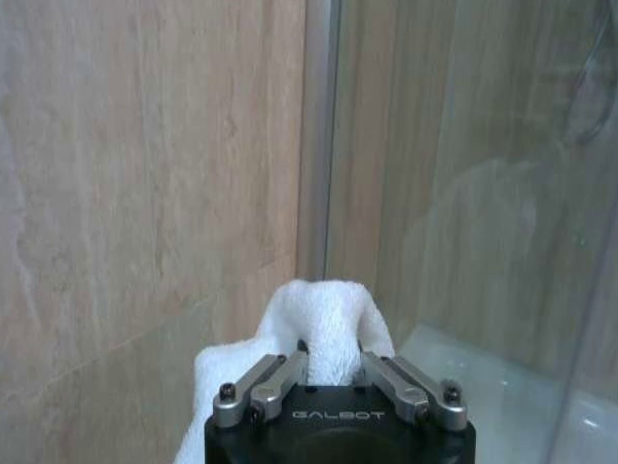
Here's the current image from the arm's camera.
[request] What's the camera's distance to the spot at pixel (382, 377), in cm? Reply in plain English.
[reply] Depth: 13.2 centimetres.
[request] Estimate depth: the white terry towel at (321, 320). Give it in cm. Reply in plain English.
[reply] It's about 15.8 centimetres away.
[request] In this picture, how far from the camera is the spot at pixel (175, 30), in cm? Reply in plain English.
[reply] About 32.3 centimetres.
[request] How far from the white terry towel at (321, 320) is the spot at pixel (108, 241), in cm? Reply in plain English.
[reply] It comes to 24.4 centimetres.
